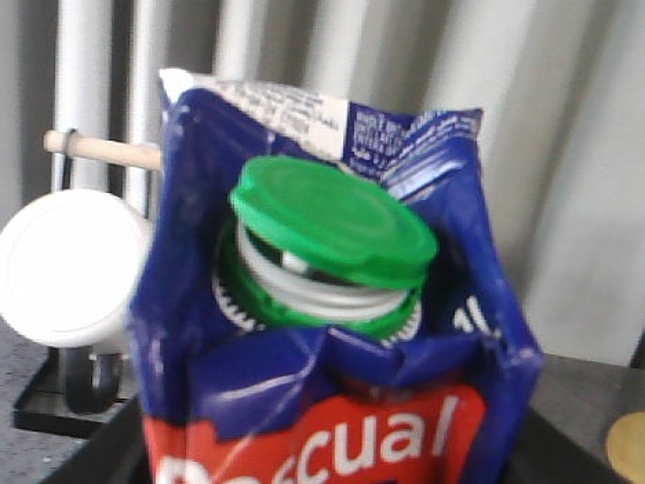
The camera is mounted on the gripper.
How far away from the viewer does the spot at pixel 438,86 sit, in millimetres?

About 528 mm.

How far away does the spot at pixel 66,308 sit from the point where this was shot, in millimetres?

I'd estimate 353 mm.

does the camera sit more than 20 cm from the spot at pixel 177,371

No

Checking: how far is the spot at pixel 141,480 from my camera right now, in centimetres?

8.1 cm.

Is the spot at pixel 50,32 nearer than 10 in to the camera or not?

No

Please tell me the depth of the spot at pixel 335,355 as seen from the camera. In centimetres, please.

It's roughly 7.5 cm from the lens.

